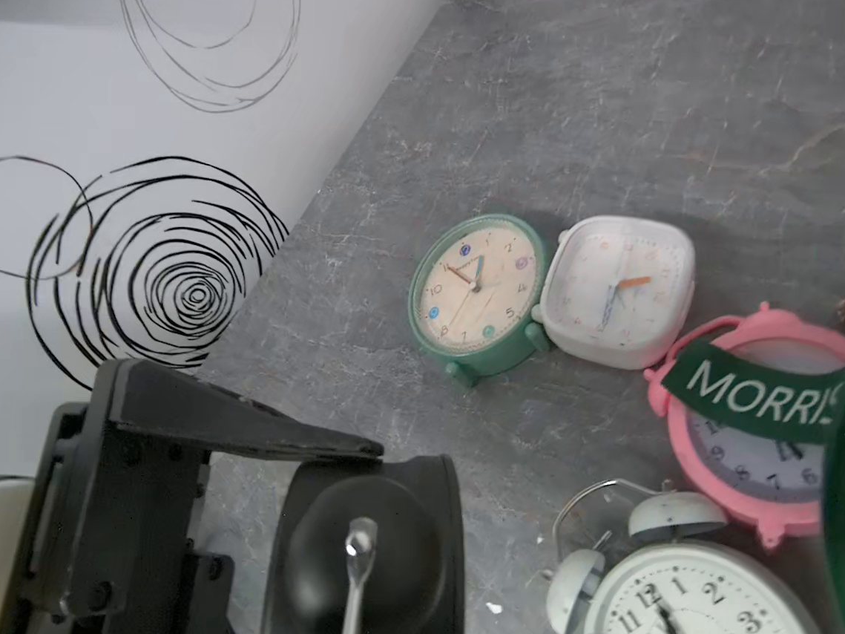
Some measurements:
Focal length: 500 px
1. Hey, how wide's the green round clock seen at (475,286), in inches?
Approximately 4.8 inches.
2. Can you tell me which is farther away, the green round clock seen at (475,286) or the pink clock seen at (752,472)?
The green round clock.
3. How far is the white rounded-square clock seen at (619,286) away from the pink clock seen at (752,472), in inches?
Approximately 5.3 inches.
